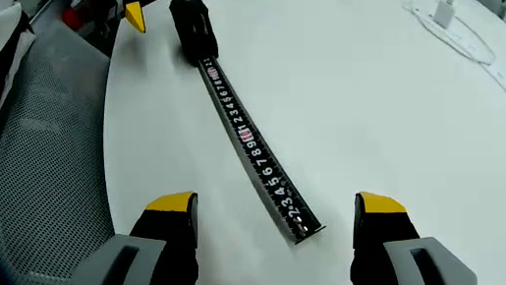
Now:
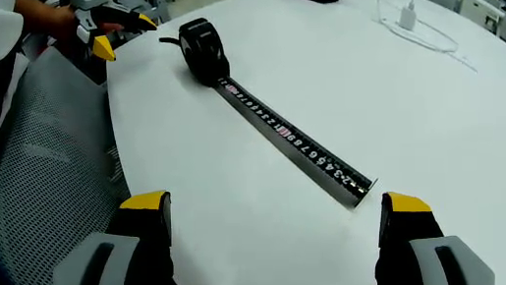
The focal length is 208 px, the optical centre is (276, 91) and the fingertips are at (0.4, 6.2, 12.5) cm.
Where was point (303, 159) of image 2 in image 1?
[254, 175]
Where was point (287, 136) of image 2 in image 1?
[247, 141]
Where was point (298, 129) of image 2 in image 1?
[261, 135]
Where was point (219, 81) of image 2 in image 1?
[204, 61]
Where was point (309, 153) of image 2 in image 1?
[264, 169]
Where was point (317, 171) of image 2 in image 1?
[265, 193]
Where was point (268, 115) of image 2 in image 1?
[238, 111]
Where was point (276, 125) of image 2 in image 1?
[241, 125]
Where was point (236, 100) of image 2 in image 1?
[212, 88]
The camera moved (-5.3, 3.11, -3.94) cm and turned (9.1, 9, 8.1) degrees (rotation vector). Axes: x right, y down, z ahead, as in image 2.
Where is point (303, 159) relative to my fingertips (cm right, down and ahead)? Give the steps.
Same point in image 1: (254, 175)
Lens distortion: small
Without the rotation = (254, 175) rotated by (-9.1, -9, -8.1) degrees = (233, 224)
Parallax in x = 233 − 303 = -70 px
Pixels from centre = 233 − 276 = -43 px
Depth = (focal length × move right − pixels from centre × move ahead) ÷ parallax = (208 × (-5.3) − (-43) × (-3.94)) ÷ (-70) = (-1102.4 − 169.42) ÷ (-70) = -1271.82 ÷ (-70) = 18.2 cm
Right of the camera ≈ 2.4 cm
Down from the camera ≈ 6.2 cm
Offset = (right, down, depth) − fingertips = (2.4, 6.2, 18.2) − (0.4, 6.2, 12.5) = (2.0, 0.0, 5.7) cm
Would closing now pinch that exact spot? no
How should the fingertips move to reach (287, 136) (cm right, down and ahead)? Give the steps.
Same point in image 1: (247, 141)
Lens distortion: small
Without the rotation = (247, 141) rotated by (-9.1, -9, -8.1) degrees = (221, 186)
Parallax in x = 221 − 287 = -66 px
Pixels from centre = 221 − 276 = -55 px
Depth = (focal length × move right − pixels from centre × move ahead) ÷ parallax = (208 × (-5.3) − (-55) × (-3.94)) ÷ (-66) = (-1102.4 − 216.7) ÷ (-66) = -1319.1 ÷ (-66) = 20.0 cm
Right of the camera = (x − centre x) × depth ÷ focal length = (287 − 276) × 20.0 ÷ 208 = 1.1 cm
Down from the camera = (y − centre y) × depth ÷ focal length = (136 − 91) × 20.0 ÷ 208 = 4.3 cm
Offset = (right, down, depth) − fingertips = (1.1, 4.3, 20.0) − (0.4, 6.2, 12.5) = (0.7, -1.9, 7.5) cm
Would closing now pinch that exact spot? no
